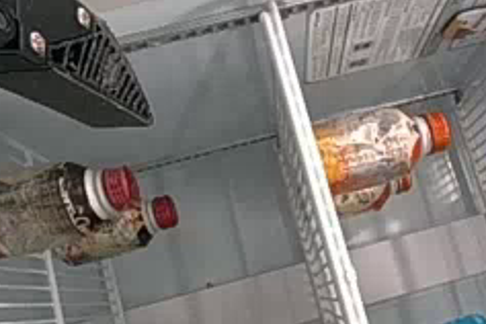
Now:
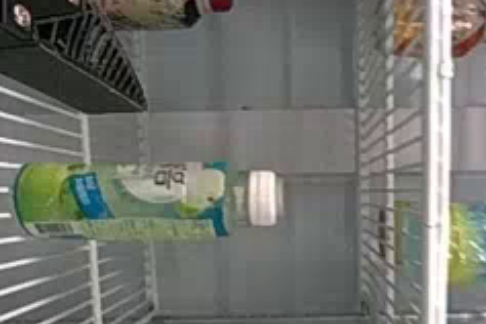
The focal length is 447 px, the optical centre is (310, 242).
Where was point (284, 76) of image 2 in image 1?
[237, 250]
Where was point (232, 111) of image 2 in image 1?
[199, 291]
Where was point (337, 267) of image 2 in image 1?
out of view
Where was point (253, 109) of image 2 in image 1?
[216, 284]
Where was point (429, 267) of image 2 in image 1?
out of view
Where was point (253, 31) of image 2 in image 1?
[202, 219]
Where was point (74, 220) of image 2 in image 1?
out of view
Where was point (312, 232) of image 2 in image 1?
out of view
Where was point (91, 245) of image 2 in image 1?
out of view
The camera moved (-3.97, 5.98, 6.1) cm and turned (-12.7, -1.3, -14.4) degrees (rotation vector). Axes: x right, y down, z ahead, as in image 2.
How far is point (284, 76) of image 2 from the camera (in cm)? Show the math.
In image 1: (237, 250)
Lens distortion: small
Corrected for the turn = (237, 250) rotated by (12.7, 1.3, 14.4) degrees = (259, 133)
Disparity in y = 133 - 76 = 57 px
Pixels from centre = 133 - 242 = -109 px
Depth = (focal length * move down - pixels from centre * move ahead) / disparity = (447 * 5.98 - (-109) * 6.1) / 57 = (2673.06 - (-664.9)) / 57 = 3337.96 / 57 = 58.6 cm
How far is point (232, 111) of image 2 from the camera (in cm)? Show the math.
In image 1: (199, 291)
Lens distortion: small
Corrected for the turn = (199, 291) rotated by (12.7, 1.3, 14.4) degrees = (213, 165)
Disparity in y = 165 - 111 = 54 px
Pixels from centre = 165 - 242 = -77 px
Depth = (focal length * move down - pixels from centre * move ahead) / disparity = (447 * 5.98 - (-77) * 6.1) / 54 = (2673.06 - (-469.7)) / 54 = 3142.76 / 54 = 58.2 cm
